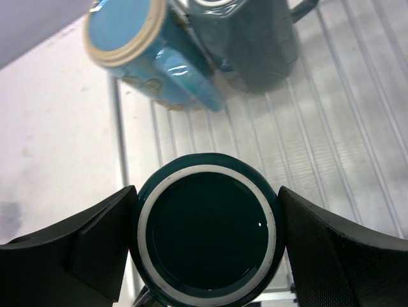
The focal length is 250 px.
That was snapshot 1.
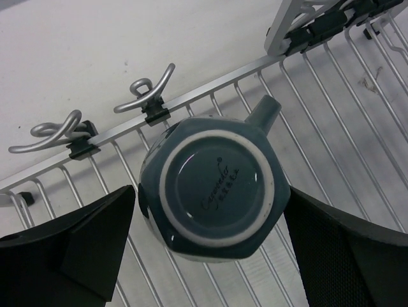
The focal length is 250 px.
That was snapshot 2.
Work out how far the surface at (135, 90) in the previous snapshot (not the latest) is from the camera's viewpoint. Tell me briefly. Depth: 15.8 inches.
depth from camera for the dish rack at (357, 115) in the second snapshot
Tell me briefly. 10.9 inches from the camera.
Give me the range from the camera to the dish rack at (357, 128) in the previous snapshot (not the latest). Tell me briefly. 10.3 inches or so.
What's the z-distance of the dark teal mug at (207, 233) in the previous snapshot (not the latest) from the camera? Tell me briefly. Around 5.0 inches.
